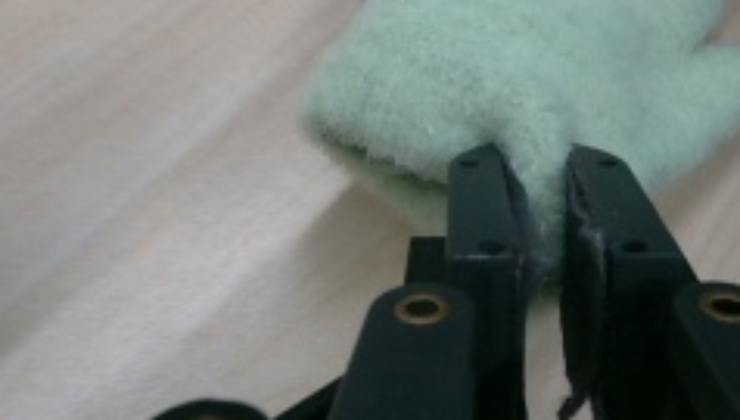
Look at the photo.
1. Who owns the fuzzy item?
Can't tell from the photo.
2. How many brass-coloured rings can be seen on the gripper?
Two brass-coloured rings can be seen.
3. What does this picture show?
A black two-fingered gripper is pinching a fuzzy pale green item above a light, wood-like surface.
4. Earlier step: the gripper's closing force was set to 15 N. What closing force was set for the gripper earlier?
15 N.
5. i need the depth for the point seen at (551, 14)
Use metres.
I'd estimate 0.104 m.
